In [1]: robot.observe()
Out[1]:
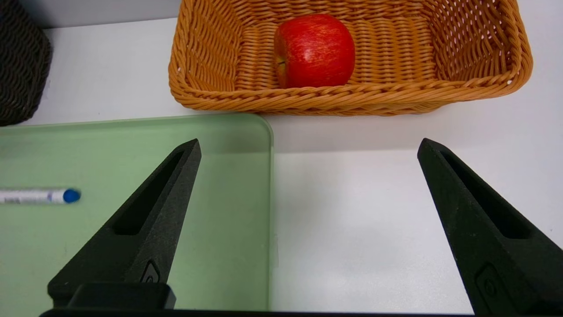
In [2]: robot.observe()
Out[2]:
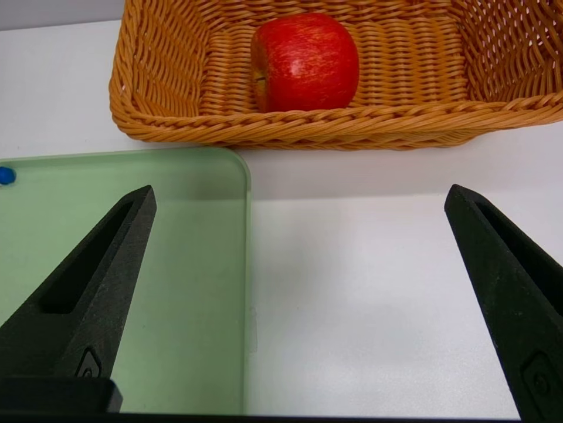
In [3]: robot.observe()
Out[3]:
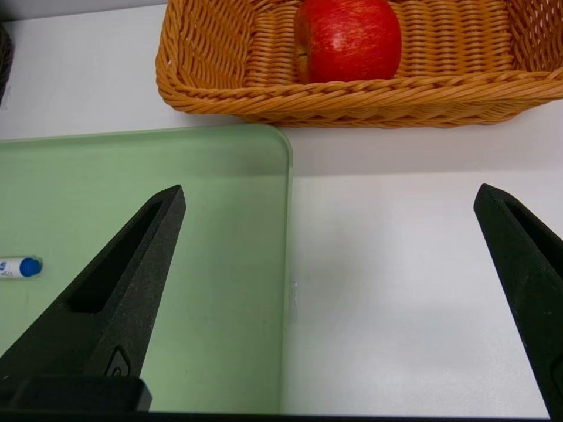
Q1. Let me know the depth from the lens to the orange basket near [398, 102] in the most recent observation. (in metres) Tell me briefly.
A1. Approximately 0.22 metres.

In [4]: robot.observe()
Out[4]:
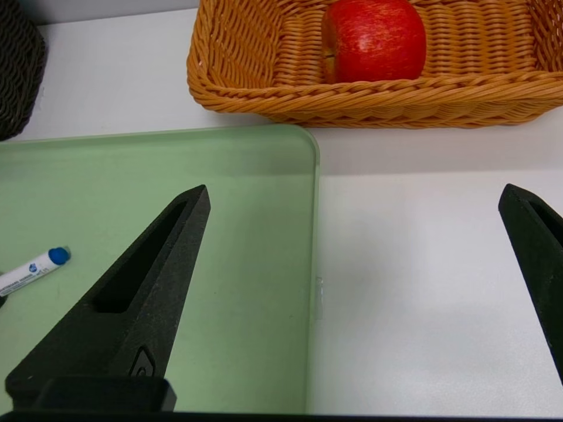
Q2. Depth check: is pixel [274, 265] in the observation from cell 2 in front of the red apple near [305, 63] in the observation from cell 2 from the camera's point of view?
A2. Nope.

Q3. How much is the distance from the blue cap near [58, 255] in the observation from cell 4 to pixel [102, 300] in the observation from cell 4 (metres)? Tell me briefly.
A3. It comes to 0.30 metres.

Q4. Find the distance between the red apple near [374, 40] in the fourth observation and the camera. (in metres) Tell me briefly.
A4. It's roughly 0.25 metres from the lens.

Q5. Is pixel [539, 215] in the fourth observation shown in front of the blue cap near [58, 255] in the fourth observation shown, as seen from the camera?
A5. Yep.

